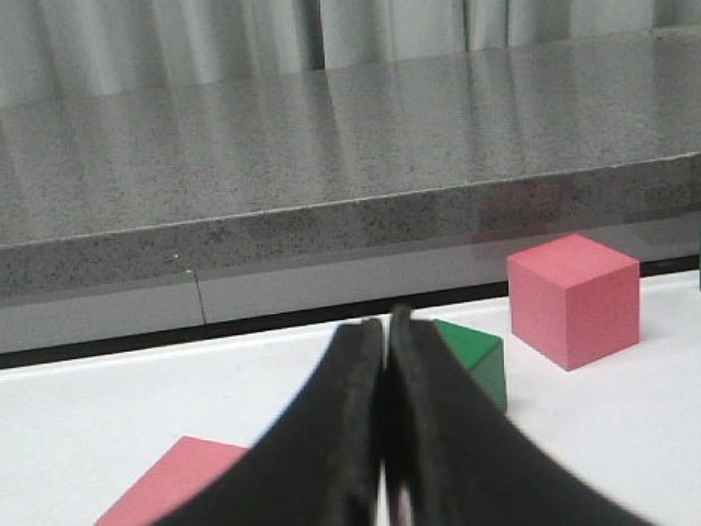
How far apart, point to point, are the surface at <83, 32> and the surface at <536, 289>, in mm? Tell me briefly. Measured point to point, the surface at <83, 32> and the surface at <536, 289> are 767 millimetres apart.
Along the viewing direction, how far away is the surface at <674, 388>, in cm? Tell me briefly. From the viewpoint of this photo, the surface at <674, 388> is 44.0 centimetres away.
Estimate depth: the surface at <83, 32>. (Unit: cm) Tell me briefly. From the viewpoint of this photo, the surface at <83, 32> is 98.1 centimetres away.
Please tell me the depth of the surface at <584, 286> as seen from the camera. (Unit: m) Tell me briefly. The depth of the surface at <584, 286> is 0.449 metres.
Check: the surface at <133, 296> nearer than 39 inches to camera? Yes
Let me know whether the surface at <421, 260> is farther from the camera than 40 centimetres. Yes
